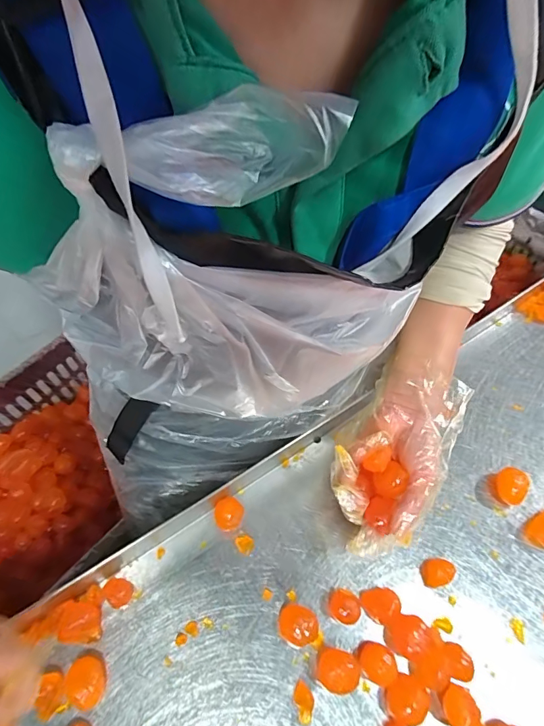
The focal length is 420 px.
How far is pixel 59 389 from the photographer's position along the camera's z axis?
2.236 feet

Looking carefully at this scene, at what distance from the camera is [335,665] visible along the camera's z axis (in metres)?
0.319

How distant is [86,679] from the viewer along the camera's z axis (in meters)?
0.312

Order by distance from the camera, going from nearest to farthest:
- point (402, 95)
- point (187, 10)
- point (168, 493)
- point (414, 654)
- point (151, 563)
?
point (187, 10), point (402, 95), point (414, 654), point (151, 563), point (168, 493)

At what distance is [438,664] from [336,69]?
405 mm

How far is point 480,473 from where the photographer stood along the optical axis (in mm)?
428

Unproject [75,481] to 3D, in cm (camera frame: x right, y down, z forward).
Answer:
(-30.6, 18.5, 64.2)

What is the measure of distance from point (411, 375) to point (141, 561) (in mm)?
293

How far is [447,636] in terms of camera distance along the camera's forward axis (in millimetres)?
349

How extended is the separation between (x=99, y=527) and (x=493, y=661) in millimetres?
546

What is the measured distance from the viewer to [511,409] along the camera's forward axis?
471mm

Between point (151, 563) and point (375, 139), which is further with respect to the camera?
point (151, 563)

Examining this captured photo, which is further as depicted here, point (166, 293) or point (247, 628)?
point (247, 628)

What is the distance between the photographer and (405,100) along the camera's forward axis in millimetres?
157

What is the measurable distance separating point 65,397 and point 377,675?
1.988ft

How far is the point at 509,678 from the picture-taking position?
0.340 m

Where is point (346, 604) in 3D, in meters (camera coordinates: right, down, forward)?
(0.063, 0.203, 0.348)

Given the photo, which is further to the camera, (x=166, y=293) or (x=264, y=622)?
(x=264, y=622)

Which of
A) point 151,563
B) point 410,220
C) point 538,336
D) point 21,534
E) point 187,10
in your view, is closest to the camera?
point 187,10

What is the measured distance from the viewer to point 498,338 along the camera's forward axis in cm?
52.0

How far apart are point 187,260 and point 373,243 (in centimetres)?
9.5

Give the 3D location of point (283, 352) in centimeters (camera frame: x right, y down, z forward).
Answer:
(0.6, -0.6, 22.2)

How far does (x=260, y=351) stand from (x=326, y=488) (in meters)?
0.243
